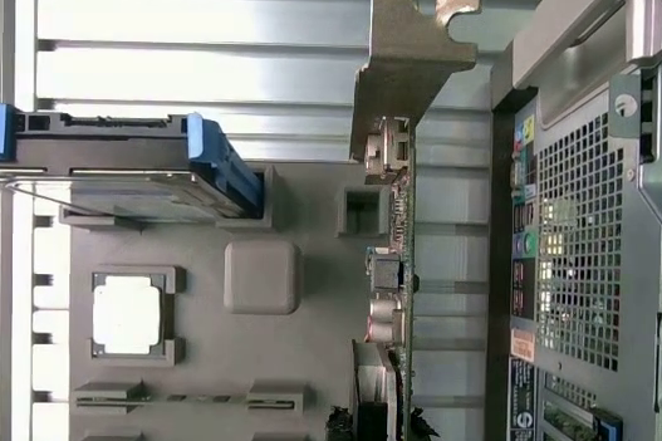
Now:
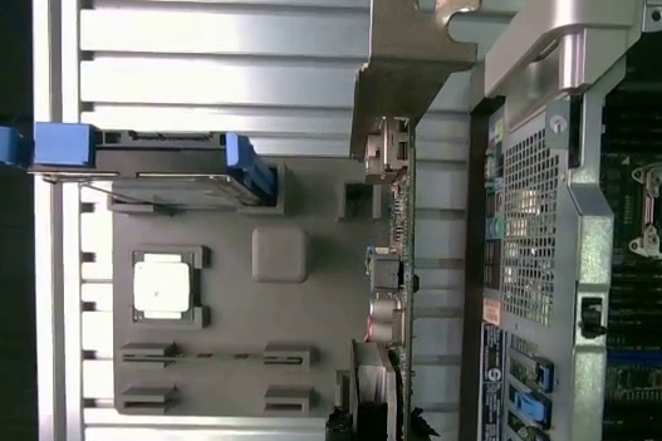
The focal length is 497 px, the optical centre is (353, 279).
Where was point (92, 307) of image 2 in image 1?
[46, 339]
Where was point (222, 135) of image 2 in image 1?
[184, 119]
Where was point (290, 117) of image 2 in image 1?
[283, 116]
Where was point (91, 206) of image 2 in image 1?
[47, 220]
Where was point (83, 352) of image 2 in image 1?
[34, 393]
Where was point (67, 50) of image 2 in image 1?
[21, 39]
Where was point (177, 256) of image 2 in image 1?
[146, 279]
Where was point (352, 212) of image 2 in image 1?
[354, 227]
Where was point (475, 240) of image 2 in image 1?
[500, 260]
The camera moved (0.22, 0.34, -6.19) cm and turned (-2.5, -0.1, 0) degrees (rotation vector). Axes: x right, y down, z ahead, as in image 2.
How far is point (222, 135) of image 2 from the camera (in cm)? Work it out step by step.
In image 1: (184, 119)
Lens distortion: small
Corrected for the turn = (184, 119) rotated by (2.5, 0.1, 0) degrees = (182, 95)
Disparity in x = 182 - 222 = -40 px
Pixels from centre = 182 - 353 = -171 px
Depth = (focal length * move right - pixels from centre * move ahead) / disparity = (497 * 0.22 - (-171) * (-6.19)) / (-40) = (109.34 - 1058.49) / (-40) = -949.15 / (-40) = 23.7 cm
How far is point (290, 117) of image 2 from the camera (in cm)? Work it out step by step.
In image 1: (283, 116)
Lens distortion: small
Corrected for the turn = (283, 116) rotated by (2.5, 0.1, 0) degrees = (283, 92)
Disparity in y = 92 - 117 = -25 px
Pixels from centre = 92 - 279 = -187 px
Depth = (focal length * move down - pixels from centre * move ahead) / disparity = (497 * 0.34 - (-187) * (-6.19)) / (-25) = (168.98 - 1157.53) / (-25) = -988.55 / (-25) = 39.5 cm
